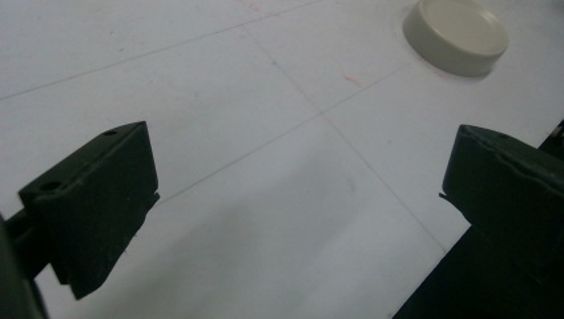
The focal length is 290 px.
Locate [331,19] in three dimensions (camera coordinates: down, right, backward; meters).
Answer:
(-0.116, 0.041, -0.237)

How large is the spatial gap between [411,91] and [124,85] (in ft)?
0.638

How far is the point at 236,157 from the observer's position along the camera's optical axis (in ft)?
0.520

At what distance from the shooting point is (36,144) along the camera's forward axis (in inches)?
5.52

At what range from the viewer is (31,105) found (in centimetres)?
14.9

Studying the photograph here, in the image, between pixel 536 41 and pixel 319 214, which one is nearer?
pixel 319 214

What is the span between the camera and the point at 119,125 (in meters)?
0.154

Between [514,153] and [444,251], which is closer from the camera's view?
[514,153]

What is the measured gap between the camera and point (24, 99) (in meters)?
0.150

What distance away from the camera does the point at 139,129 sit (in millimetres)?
79

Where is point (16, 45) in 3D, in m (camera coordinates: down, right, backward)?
(-0.065, -0.152, -0.165)

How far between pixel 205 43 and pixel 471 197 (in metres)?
0.183

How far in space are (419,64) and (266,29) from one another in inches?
4.94

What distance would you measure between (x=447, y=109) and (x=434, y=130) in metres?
0.028

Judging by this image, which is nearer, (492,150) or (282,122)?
(492,150)

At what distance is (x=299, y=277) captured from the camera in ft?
0.441

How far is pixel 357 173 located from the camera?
0.169 meters

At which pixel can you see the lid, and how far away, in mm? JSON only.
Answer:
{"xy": [458, 32], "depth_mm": 230}
